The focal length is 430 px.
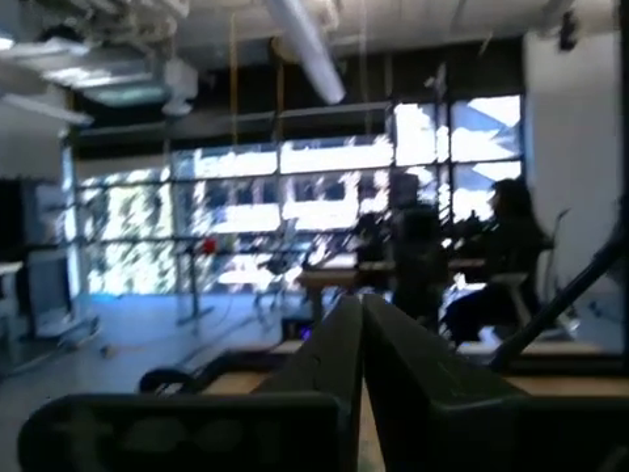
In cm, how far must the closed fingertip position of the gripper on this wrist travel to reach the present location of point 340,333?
2.9

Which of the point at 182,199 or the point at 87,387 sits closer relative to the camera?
the point at 87,387

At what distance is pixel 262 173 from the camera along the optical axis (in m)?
4.94

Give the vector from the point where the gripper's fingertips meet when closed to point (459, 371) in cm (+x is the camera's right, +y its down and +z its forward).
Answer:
(0.9, 0.1, -4.4)

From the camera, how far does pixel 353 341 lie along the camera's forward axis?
7.8 centimetres

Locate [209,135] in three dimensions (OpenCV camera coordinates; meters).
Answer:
(-1.247, -1.187, 5.075)

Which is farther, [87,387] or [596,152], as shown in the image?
[596,152]

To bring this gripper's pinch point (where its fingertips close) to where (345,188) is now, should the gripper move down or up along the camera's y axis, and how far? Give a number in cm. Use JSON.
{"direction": "up", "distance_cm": 55.7}

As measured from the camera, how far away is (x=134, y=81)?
4809 millimetres

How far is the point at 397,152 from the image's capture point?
15.590 ft

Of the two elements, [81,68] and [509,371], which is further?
[81,68]

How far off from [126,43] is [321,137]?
2171 mm

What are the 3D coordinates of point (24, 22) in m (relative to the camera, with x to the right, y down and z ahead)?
(-2.416, -1.774, 3.583)

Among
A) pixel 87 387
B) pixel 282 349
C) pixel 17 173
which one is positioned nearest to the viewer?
pixel 282 349

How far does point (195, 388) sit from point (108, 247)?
4.95 m

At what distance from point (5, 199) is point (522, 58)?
5.39 meters

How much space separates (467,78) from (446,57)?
1.113 ft

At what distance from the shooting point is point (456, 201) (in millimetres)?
4710

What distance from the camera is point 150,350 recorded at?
3763mm

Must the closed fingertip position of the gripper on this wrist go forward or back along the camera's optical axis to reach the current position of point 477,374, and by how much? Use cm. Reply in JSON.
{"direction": "back", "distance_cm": 4.5}

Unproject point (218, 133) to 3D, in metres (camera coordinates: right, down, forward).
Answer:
(-1.136, -1.216, 5.064)

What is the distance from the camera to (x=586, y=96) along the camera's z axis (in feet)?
13.89

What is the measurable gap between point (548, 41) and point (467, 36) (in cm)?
83.1

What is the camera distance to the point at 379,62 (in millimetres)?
4873

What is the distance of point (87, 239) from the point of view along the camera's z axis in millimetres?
5122

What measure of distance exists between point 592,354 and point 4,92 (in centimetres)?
528.1

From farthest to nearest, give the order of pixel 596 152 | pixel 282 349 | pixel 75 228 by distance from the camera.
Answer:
1. pixel 75 228
2. pixel 596 152
3. pixel 282 349
